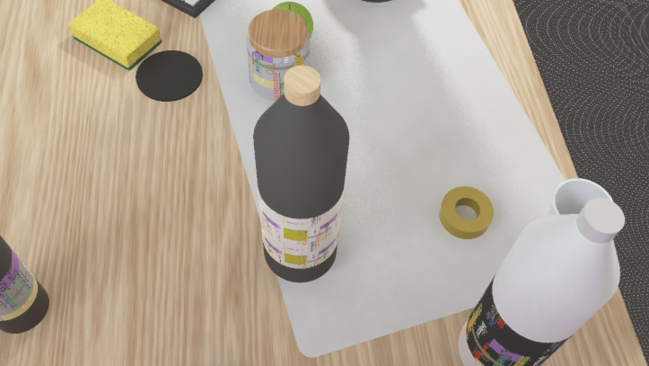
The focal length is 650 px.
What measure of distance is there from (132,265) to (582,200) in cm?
53.9

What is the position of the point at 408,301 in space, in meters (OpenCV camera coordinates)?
(0.099, 0.138, 0.765)

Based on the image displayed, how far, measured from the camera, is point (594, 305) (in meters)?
0.518

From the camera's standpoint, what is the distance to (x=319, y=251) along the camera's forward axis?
0.714 metres

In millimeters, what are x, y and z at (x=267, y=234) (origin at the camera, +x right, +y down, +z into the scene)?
(-62, 55, 708)

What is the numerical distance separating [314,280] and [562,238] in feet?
1.128

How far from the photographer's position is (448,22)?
1.010 meters

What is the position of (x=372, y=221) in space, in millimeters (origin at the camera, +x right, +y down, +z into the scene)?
(61, 48, 820)

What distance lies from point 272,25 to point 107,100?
25.3 cm

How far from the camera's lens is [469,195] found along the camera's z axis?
0.822 metres

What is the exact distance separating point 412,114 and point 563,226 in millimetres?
429

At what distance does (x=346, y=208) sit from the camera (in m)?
0.828

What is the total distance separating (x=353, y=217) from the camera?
82.2cm

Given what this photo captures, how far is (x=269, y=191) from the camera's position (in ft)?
2.032

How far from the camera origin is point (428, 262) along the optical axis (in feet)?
2.601

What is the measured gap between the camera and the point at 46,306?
74.1 centimetres
